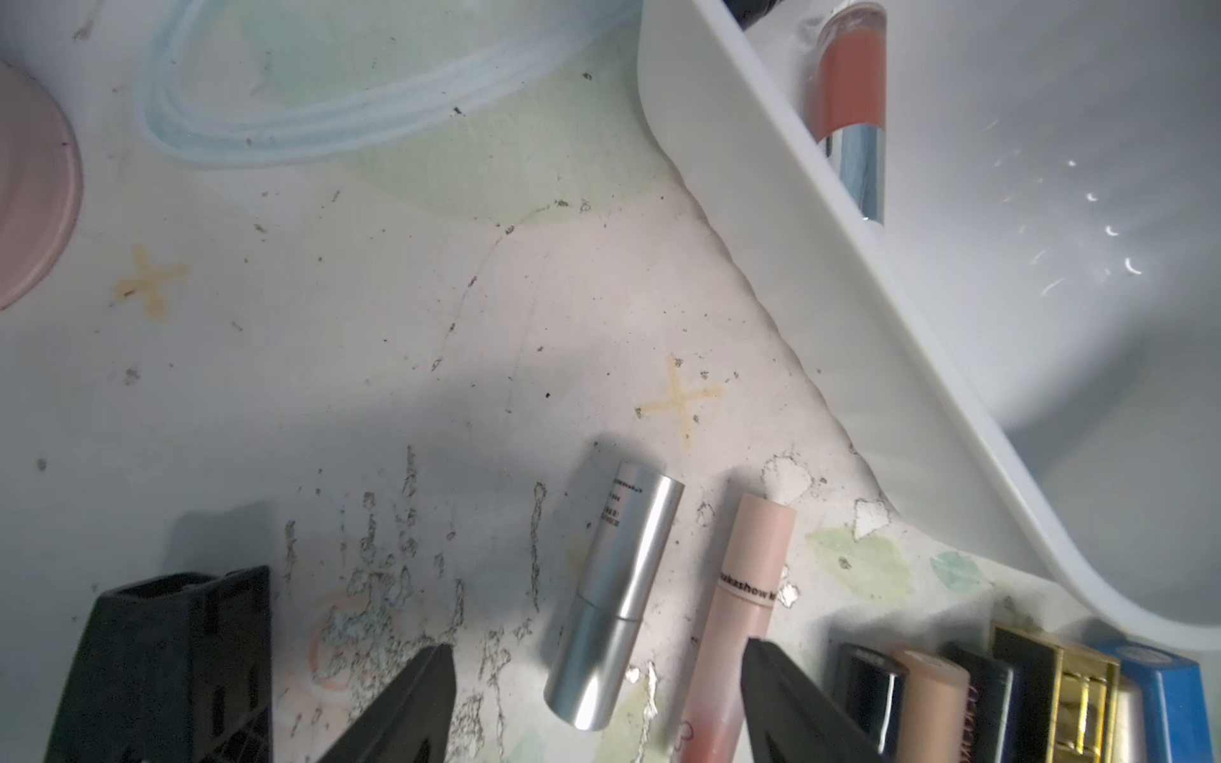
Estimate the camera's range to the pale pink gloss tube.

Around 14.0 centimeters

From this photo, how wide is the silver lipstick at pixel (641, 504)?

Around 2.2 centimeters

